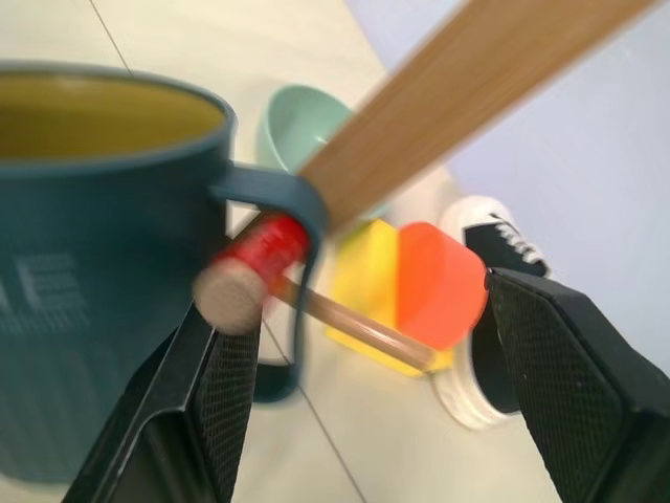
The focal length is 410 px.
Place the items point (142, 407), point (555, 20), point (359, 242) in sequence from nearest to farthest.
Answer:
point (142, 407) < point (555, 20) < point (359, 242)

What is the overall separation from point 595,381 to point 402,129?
0.063 m

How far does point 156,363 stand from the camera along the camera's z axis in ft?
0.210

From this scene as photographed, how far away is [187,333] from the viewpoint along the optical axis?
0.069m

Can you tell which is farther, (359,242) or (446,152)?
(359,242)

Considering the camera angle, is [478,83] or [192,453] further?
[478,83]

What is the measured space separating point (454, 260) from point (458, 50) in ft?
0.765

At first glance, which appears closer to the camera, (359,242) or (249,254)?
(249,254)

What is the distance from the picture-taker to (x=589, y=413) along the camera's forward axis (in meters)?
0.063

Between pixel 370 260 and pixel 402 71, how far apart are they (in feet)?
0.756

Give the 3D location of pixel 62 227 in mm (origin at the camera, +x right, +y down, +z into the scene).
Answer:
(-45, -4, 69)

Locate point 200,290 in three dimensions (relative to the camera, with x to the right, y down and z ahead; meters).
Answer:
(-0.021, 0.006, 0.067)

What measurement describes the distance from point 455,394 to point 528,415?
27.7 centimetres

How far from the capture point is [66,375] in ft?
0.295

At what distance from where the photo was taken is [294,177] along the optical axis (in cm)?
9.3

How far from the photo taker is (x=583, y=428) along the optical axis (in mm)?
64

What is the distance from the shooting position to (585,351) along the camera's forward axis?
0.065 m

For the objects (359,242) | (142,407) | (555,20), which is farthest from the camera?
(359,242)

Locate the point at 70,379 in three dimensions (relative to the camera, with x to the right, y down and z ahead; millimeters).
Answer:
(-58, 29, 91)

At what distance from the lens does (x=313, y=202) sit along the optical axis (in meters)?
0.092

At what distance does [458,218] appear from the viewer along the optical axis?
1.424 feet

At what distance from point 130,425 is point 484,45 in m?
0.092
